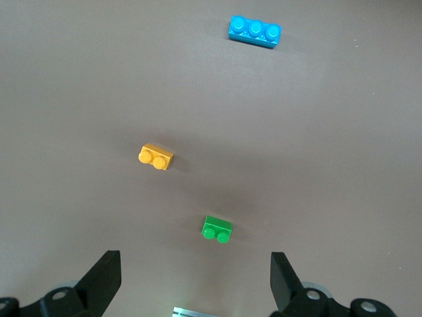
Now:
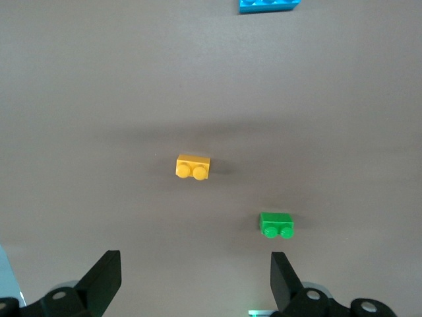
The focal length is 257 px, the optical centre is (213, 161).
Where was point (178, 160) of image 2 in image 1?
[143, 147]
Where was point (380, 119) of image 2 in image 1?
[325, 159]
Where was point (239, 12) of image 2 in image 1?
[228, 38]
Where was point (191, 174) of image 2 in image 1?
[151, 162]
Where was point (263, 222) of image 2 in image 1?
[205, 224]
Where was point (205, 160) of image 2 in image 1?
[168, 153]
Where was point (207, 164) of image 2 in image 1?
[168, 157]
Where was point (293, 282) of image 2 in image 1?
on the gripper
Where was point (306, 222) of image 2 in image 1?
[244, 235]
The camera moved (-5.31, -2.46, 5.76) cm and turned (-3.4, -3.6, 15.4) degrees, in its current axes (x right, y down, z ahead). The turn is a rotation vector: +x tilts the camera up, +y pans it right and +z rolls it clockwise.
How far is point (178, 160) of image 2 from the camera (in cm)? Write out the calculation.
In image 1: (143, 147)
Lens distortion: small
With the camera's turn undone = (143, 147) rotated by (3.4, 3.6, -15.4) degrees = (157, 149)
Disparity in x = 157 − 178 = -21 px
Pixels from centre = 157 − 213 = -56 px
Depth = (focal length × move right − pixels from centre × move ahead) / disparity = (257 × (-5.31) − (-56) × 5.76) / (-21) = (-1364.67 − (-322.56)) / (-21) = -1042.11 / (-21) = 49.6 cm
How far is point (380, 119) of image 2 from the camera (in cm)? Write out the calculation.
In image 1: (325, 159)
Lens distortion: small
With the camera's turn undone = (325, 159) rotated by (3.4, 3.6, -15.4) degrees = (338, 111)
Disparity in x = 338 − 380 = -42 px
Pixels from centre = 338 − 213 = 125 px
Depth = (focal length × move right − pixels from centre × move ahead) / disparity = (257 × (-5.31) − 125 × 5.76) / (-42) = (-1364.67 − 720) / (-42) = -2084.67 / (-42) = 49.6 cm
